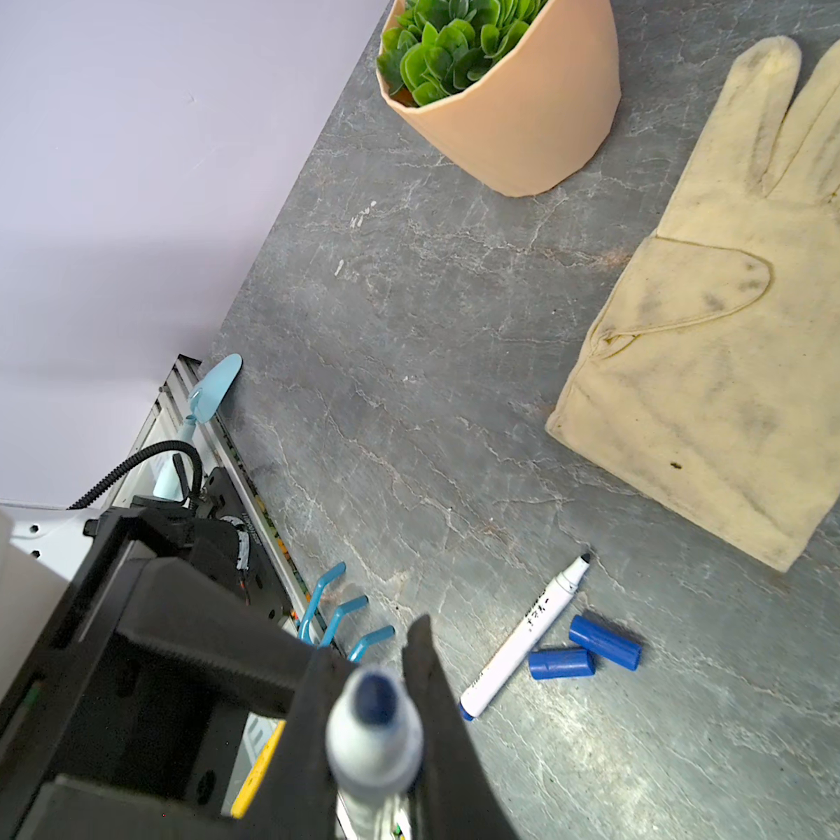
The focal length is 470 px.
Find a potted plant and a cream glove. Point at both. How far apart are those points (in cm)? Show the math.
Potted plant: at (499, 74), depth ≈ 24.7 cm
Cream glove: at (798, 278), depth ≈ 23.7 cm
Offset across the image ≈ 18.0 cm
Depth offset = 24.7 - 23.7 = 1.0 cm
Straight-line distance = sqrt(offset across the image^2 + depth offset^2) = sqrt(18.0^2 + 1.0^2) = 18.0 cm
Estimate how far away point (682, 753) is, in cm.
23.1
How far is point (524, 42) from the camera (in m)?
0.238
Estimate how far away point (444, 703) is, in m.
0.075
